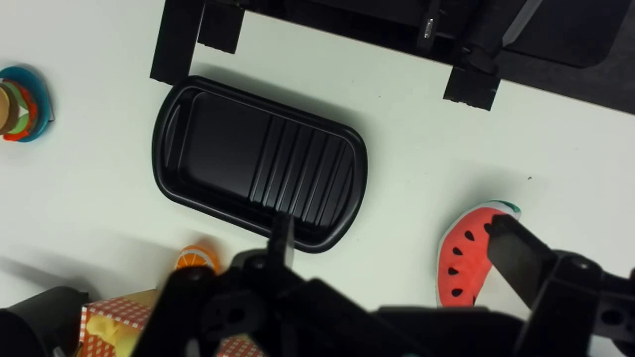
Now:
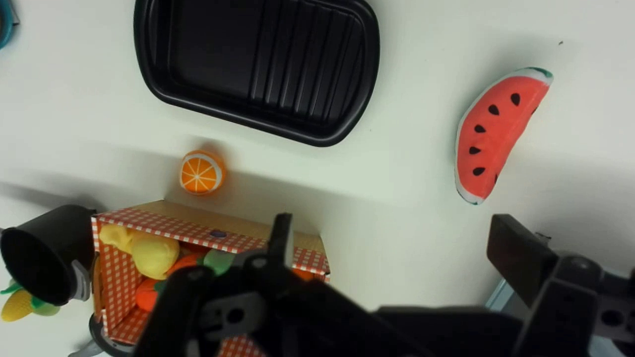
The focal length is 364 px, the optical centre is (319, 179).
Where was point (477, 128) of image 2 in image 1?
[455, 250]
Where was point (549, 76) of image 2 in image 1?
[517, 211]
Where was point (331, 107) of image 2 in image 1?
[322, 215]
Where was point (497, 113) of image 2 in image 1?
[472, 239]
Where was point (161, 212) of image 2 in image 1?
[151, 304]
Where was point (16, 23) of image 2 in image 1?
[51, 120]
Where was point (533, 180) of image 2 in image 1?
[512, 301]
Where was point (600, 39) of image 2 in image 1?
[563, 178]
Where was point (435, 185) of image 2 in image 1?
[418, 297]
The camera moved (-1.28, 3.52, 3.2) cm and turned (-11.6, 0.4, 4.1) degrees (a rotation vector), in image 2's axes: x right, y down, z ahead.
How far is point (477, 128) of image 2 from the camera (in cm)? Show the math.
In image 1: (455, 250)
Lens distortion: small
Corrected for the turn = (455, 250) rotated by (11.6, -0.4, -4.1) degrees = (452, 166)
Parallax in y = 166 - 128 = 38 px
Pixels from centre = 166 - 179 = -13 px
Depth = (focal length * move down - pixels from centre * move ahead) / parallax = (364 * 3.52 - (-13) * 3.2) / 38 = (1281.28 - (-41.6)) / 38 = 1322.88 / 38 = 34.8 cm
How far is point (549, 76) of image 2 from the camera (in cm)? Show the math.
In image 1: (517, 211)
Lens distortion: small
Corrected for the turn = (517, 211) rotated by (11.6, -0.4, -4.1) degrees = (514, 123)
Parallax in y = 123 - 76 = 47 px
Pixels from centre = 123 - 179 = -56 px
Depth = (focal length * move down - pixels from centre * move ahead) / parallax = (364 * 3.52 - (-56) * 3.2) / 47 = (1281.28 - (-179.2)) / 47 = 1460.48 / 47 = 31.1 cm
